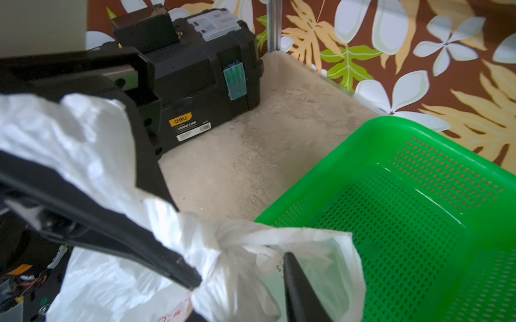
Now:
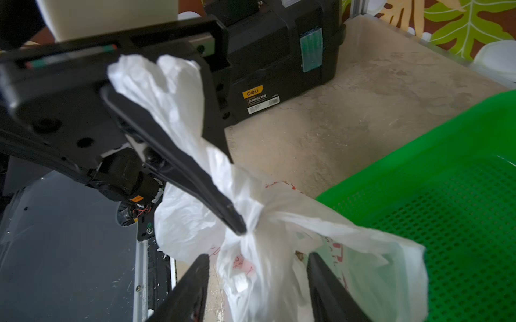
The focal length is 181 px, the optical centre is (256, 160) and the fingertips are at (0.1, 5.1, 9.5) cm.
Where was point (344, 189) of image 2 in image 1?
[280, 206]
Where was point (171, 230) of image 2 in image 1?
[80, 320]
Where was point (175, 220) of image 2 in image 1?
[87, 303]
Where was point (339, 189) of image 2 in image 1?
[275, 207]
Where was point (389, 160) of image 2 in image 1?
[311, 174]
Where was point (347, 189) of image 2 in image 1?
[283, 205]
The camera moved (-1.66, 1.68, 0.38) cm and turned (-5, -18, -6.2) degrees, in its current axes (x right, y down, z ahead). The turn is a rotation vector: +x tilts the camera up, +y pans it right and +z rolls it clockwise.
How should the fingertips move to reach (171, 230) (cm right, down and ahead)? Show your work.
Same point in image 1: (80, 320)
Lens distortion: small, but non-square pixels can throw off triangulation
Depth ≈ 13.7 cm
Right of the camera ≈ -6.5 cm
Down from the camera ≈ 4.9 cm
Offset = (right, down, depth) − fingertips = (-6.5, 4.9, 13.7) − (0.1, 5.1, 9.5) = (-6.6, -0.2, 4.2) cm
If I closed now, would that point be between the fingertips? no
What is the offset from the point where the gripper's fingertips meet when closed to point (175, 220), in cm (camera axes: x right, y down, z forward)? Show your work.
Same point in image 1: (87, 303)
Lens distortion: small, but non-square pixels can throw off triangulation
Depth ≈ 13.5 cm
Right of the camera ≈ -6.1 cm
Down from the camera ≈ 4.2 cm
Offset = (right, down, depth) − fingertips = (-6.1, 4.2, 13.5) − (0.1, 5.1, 9.5) = (-6.2, -0.9, 4.0) cm
If I closed now, would that point be between the fingertips? no
